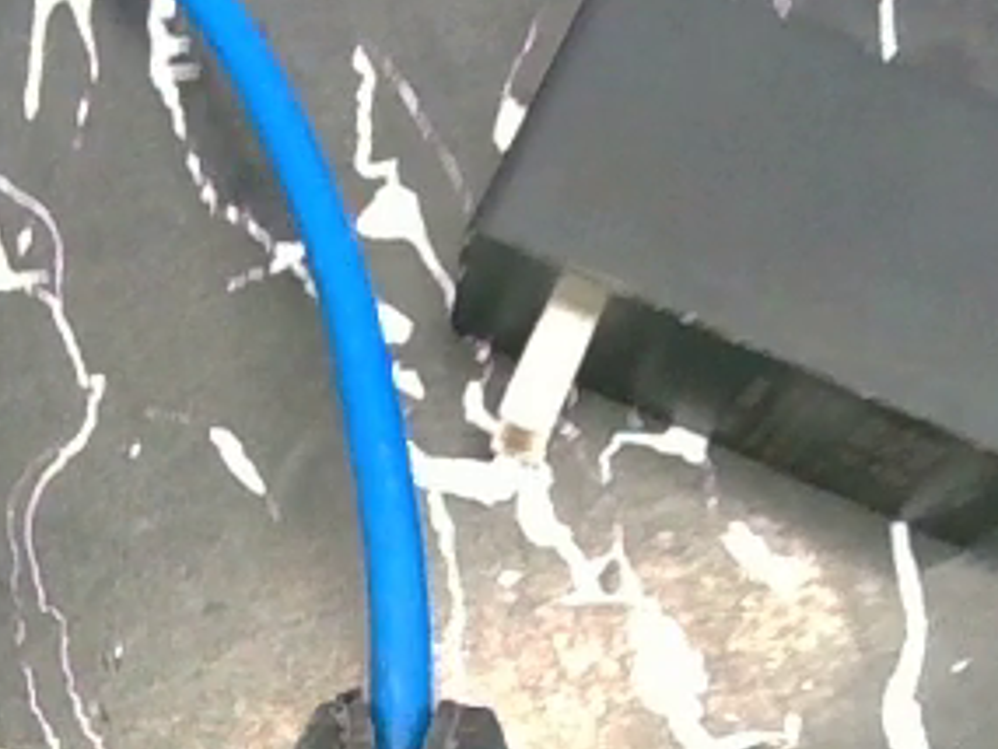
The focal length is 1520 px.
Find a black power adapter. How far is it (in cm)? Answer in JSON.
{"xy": [796, 243], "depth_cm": 17.3}
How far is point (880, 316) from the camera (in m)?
0.172
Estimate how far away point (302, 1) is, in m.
0.209
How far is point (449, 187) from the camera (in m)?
0.205
